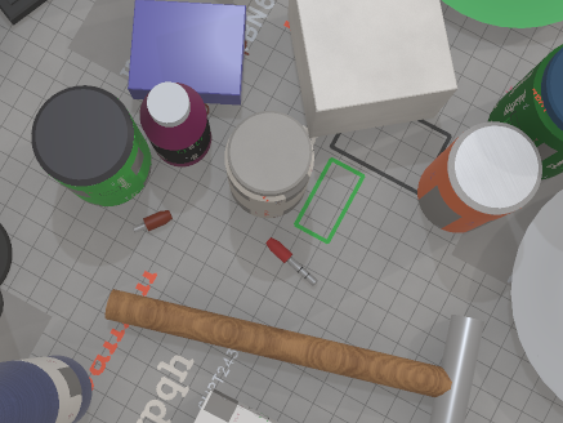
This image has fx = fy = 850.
Are the camera and the bottle at [175, 124] more than 300 mm apart?
yes
Which is the far one, the spot at pixel [268, 127] or the spot at pixel [266, 107]?
The spot at pixel [266, 107] is farther.
Need depth of the can at [479, 178] from the camera. Answer in millimeters. No need to be exact.
593 mm from the camera.
What's the distance to the plug at [287, 258] from the camera position (millimeters)? No need to be exact.
That's 693 mm.
what depth is the box at [188, 48] at
Answer in millimeters. No need to be exact.
Looks like 693 mm.
Could you estimate how far the spot at pixel [245, 152] is from the camera (millimeters)? No need to be exact.
It's 595 mm away.
how far apart the spot at pixel [268, 127] and the bottle at [175, 124]
Answer in millimeters. No need to be exact.
I'd say 68 mm.
